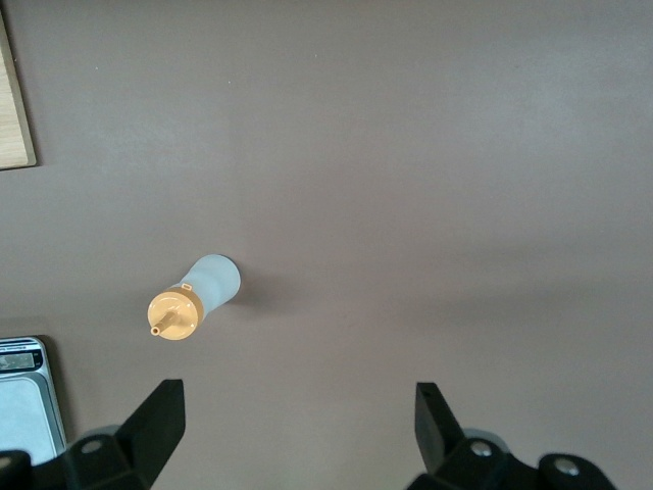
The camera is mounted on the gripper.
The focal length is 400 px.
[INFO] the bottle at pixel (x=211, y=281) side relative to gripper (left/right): left
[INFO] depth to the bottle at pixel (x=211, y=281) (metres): 0.47
